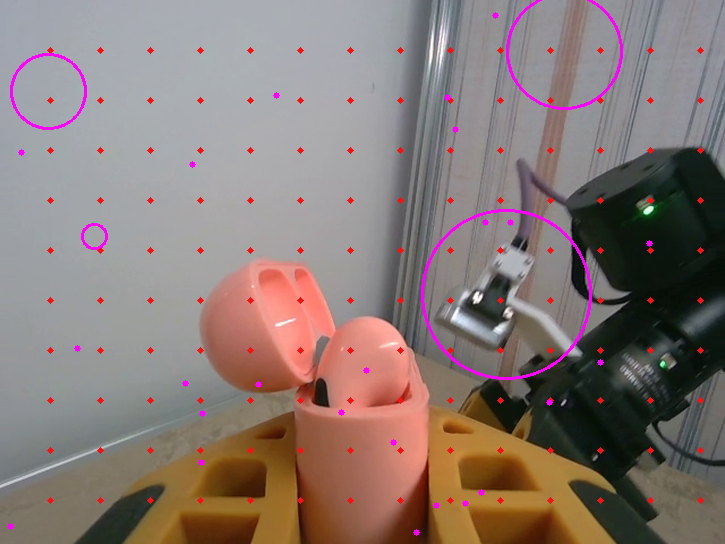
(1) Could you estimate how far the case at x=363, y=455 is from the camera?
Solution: 5.9 cm
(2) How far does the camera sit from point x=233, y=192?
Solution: 70.3 cm
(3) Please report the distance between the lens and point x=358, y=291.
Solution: 99.2 cm
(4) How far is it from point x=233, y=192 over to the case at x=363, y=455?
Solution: 69.0 cm
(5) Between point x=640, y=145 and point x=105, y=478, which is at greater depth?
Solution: point x=640, y=145
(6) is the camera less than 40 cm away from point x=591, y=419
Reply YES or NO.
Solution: YES
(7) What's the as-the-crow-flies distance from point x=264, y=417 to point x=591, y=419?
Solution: 54.6 cm
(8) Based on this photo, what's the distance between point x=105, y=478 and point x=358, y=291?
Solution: 59.6 cm
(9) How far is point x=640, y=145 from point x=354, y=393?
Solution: 78.7 cm
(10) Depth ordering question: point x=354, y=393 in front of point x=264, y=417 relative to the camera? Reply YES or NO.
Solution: YES
